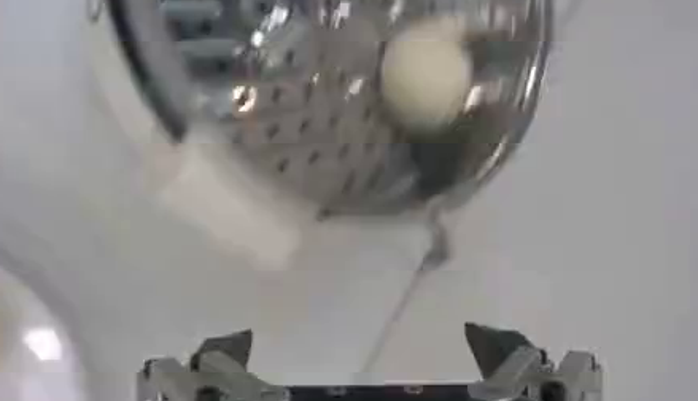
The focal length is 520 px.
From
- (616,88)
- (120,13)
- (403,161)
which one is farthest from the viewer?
(616,88)

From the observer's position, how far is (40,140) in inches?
15.47

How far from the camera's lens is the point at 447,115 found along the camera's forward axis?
0.380 metres

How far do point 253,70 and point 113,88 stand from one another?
0.481 ft

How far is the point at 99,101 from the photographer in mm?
416

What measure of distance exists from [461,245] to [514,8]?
0.285 meters

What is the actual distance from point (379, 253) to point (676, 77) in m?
0.350

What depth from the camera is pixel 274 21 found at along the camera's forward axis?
34.1 cm

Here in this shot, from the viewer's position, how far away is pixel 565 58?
0.680 metres

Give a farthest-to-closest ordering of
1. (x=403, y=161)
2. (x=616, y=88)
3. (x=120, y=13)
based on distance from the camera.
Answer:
(x=616, y=88), (x=403, y=161), (x=120, y=13)

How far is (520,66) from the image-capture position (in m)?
0.378

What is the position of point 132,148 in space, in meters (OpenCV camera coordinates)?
(-0.181, -0.043, 0.429)

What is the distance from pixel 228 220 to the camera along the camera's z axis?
0.273 m

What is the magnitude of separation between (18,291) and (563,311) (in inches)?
16.99

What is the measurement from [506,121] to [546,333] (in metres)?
0.198

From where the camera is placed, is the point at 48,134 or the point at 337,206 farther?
the point at 48,134

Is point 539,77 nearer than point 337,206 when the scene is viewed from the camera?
No

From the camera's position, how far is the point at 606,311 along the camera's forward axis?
418mm

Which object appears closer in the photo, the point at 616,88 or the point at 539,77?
the point at 539,77

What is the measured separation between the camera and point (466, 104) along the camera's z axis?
15.03 inches

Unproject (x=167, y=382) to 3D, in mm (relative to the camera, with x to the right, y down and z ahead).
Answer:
(-47, 47, 131)

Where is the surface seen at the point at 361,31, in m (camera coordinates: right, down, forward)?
(0.009, -0.122, 0.378)

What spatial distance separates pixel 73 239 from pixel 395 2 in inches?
12.23
